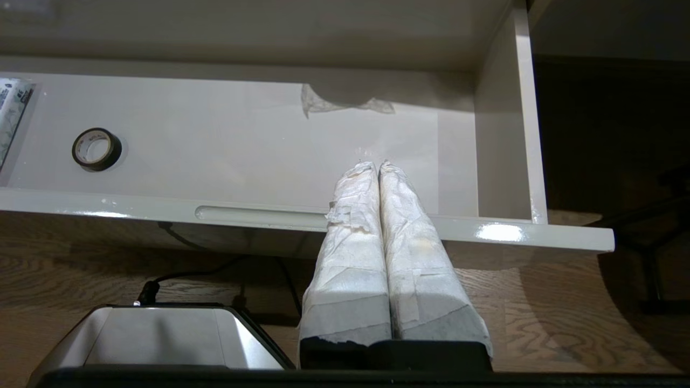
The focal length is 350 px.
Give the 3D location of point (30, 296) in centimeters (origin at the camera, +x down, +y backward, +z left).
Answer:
(24.2, -82.7, 76.1)

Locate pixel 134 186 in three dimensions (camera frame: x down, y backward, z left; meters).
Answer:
(-0.013, -0.492, 0.303)

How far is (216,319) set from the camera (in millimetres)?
573

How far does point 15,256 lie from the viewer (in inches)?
33.84

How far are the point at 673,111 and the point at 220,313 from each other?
47.73 inches

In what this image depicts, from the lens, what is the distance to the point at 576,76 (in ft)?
3.147

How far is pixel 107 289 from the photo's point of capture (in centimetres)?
82.8

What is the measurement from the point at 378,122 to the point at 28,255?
3.101 ft

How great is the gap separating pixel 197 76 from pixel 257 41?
4.65 inches

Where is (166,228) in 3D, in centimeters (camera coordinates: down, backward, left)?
(2.7, -28.4, 14.8)

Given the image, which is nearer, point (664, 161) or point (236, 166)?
point (236, 166)

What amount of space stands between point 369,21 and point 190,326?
539 millimetres

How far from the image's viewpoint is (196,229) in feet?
0.940

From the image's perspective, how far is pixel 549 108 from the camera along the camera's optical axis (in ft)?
3.074

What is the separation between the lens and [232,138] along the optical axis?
1.669 feet

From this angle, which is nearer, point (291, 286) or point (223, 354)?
point (223, 354)

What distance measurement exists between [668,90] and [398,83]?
2.975 feet

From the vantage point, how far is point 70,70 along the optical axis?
1.798 ft

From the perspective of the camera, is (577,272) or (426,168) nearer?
(426,168)

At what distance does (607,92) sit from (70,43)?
1213 millimetres

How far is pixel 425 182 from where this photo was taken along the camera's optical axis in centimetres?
48.4
